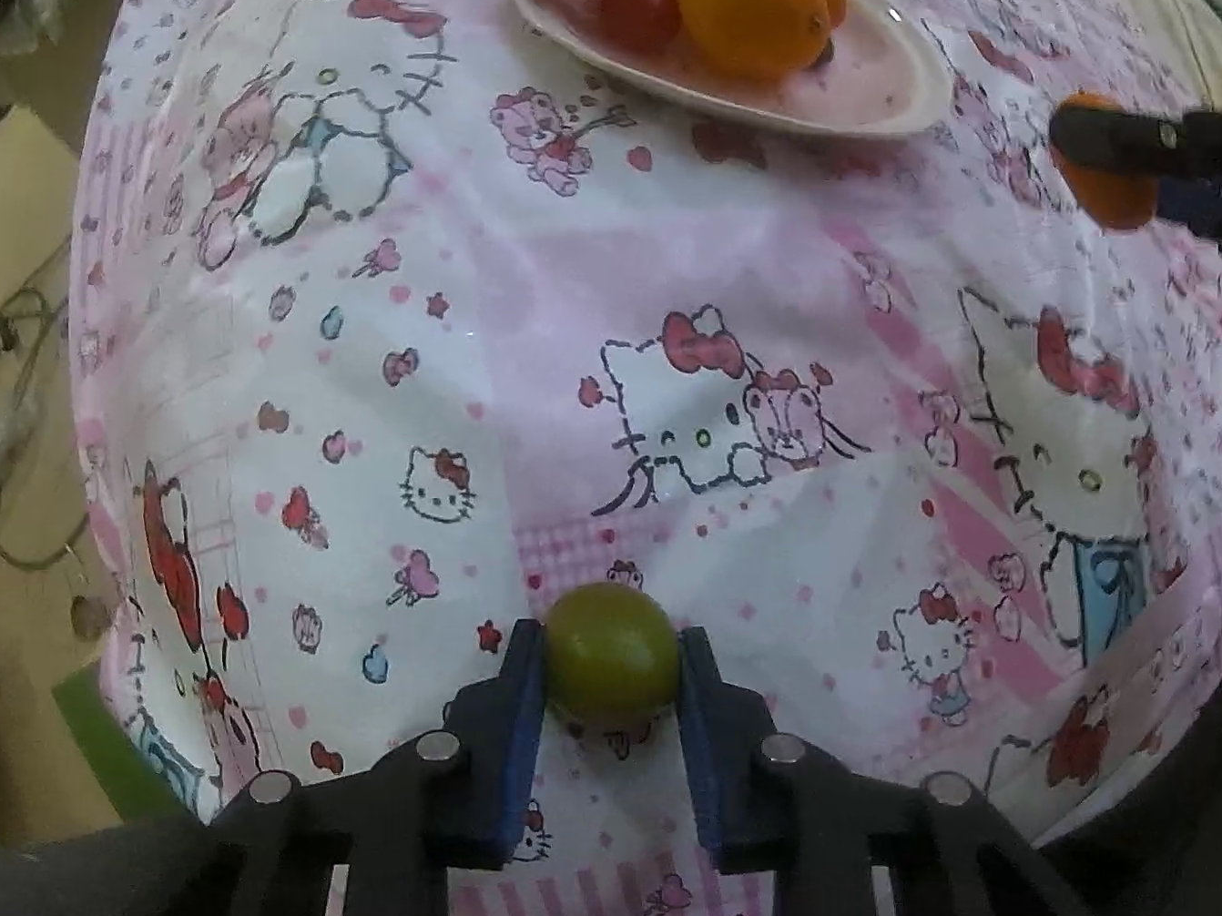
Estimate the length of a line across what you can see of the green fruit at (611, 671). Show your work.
Physical size ≈ 3.1 cm
Endpoints: (607, 582), (615, 726)
Size in pixels = √((615 − 607)² + (726 − 582)²) = 144 px
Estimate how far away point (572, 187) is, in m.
0.15
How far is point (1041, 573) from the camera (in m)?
0.14
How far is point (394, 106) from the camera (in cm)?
13.9
